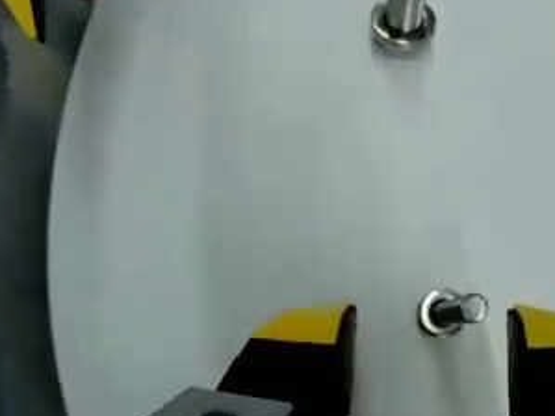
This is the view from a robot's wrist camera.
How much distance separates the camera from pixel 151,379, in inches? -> ~6.9 in
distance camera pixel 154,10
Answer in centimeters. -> ~24.7 cm
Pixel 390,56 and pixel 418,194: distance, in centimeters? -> ~8.0 cm
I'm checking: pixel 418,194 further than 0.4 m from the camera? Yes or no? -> no
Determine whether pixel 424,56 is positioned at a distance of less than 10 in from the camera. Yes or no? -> yes
